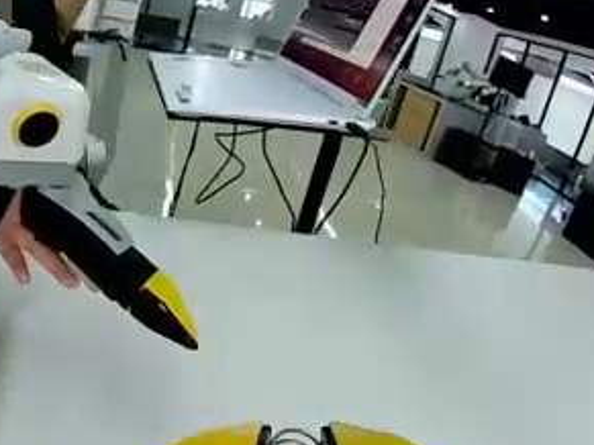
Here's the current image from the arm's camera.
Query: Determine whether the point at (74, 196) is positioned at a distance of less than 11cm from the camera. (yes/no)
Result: No
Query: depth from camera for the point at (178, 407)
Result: Around 27.7cm.
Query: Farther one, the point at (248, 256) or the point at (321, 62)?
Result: The point at (321, 62) is farther.
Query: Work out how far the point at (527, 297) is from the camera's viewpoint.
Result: 62.6cm from the camera.
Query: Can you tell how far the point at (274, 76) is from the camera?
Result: Somewhere near 69.8cm.
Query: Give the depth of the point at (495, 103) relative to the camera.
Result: Close to 474.1cm.
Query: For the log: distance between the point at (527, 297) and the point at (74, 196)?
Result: 65.6cm or so.
